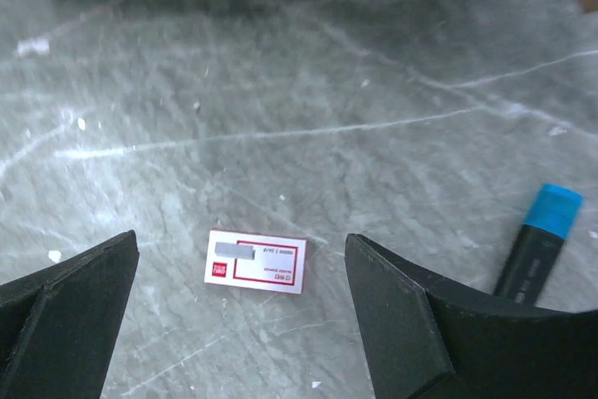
**Question:** If a strip of tape covers one side edge of the picture far enough to hide the red-and-white card at (254, 261) but not the blue cap at (555, 208), which edge is it on: left or right?
**Answer:** Left.

**Question:** Which side of the blue cap at (555, 208) do I put my fingers on to slide it closer to the gripper, right or left, in the camera view?
**Answer:** Right.

